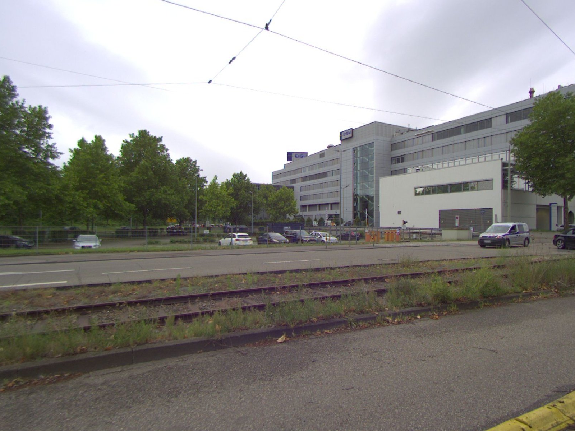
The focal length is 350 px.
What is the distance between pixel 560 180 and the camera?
41.6m

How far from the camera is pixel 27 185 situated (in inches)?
1336

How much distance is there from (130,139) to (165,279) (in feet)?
190

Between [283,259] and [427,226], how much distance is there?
39.8m

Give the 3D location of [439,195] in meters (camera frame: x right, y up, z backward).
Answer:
(24.49, 3.14, -56.98)

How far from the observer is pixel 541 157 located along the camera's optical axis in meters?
47.8

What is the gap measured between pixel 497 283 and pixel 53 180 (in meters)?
40.4

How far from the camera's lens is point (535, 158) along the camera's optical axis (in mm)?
43554

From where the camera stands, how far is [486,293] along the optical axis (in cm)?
719

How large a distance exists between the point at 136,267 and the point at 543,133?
162ft

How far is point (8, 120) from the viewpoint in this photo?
33546 millimetres

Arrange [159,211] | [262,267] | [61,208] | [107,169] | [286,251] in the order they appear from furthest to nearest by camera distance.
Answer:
[159,211]
[107,169]
[61,208]
[286,251]
[262,267]

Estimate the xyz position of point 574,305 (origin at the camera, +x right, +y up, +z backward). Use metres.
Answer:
(5.48, -1.65, -6.73)

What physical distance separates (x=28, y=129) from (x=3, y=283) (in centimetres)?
3221

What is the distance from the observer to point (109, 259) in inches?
598

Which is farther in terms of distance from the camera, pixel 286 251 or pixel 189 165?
pixel 189 165

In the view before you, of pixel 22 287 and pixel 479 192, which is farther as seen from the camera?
pixel 479 192

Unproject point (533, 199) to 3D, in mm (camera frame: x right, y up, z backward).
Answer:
(36820, 2298, -52890)

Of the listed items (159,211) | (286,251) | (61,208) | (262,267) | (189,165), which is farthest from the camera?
(189,165)

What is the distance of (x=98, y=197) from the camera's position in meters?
46.0

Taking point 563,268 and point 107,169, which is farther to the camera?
point 107,169

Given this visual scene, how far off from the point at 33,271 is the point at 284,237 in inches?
595

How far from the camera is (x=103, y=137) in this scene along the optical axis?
48.6m
